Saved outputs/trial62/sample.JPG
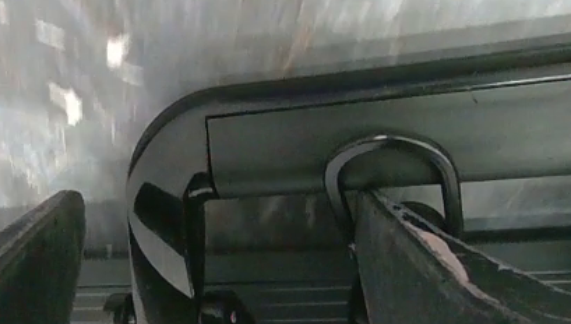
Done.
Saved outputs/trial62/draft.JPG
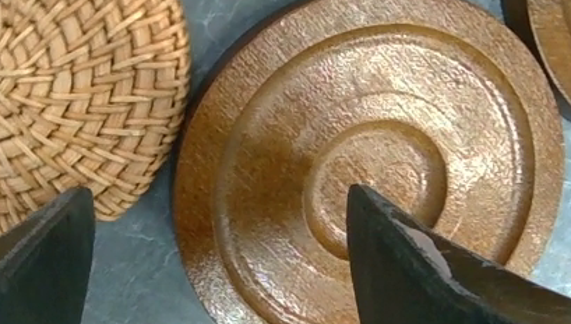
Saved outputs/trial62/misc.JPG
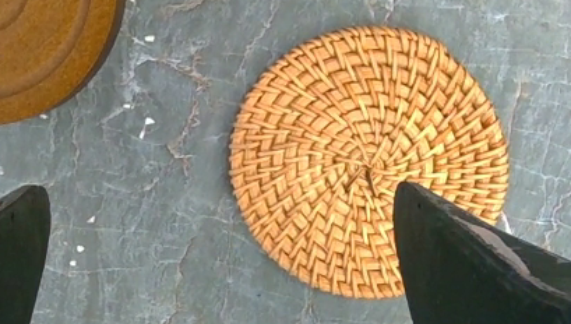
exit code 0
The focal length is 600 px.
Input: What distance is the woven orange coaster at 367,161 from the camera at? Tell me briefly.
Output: Looks like 22.0 cm.
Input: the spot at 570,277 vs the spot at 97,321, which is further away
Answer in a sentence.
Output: My answer is the spot at 97,321.
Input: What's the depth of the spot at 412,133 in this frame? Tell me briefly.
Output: Roughly 21.7 cm.
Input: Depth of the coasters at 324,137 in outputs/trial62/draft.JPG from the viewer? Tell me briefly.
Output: 15.9 cm or so.
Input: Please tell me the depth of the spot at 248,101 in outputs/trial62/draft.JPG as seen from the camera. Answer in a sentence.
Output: It's roughly 15.0 cm from the lens.
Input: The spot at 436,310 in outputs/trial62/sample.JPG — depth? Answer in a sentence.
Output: That's 9.8 cm.
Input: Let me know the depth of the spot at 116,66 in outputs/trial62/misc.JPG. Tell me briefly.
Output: 22.4 cm, roughly.
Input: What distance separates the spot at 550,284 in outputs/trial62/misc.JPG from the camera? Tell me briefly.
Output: 9.1 cm, roughly.
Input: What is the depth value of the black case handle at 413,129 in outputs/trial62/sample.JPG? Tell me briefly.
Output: 13.6 cm from the camera.
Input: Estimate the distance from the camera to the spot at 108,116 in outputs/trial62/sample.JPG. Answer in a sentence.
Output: The spot at 108,116 in outputs/trial62/sample.JPG sits about 16.4 cm away.
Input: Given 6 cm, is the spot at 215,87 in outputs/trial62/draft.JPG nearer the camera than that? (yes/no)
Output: No.
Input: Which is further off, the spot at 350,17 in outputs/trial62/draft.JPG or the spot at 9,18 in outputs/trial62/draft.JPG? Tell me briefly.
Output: Farther: the spot at 350,17 in outputs/trial62/draft.JPG
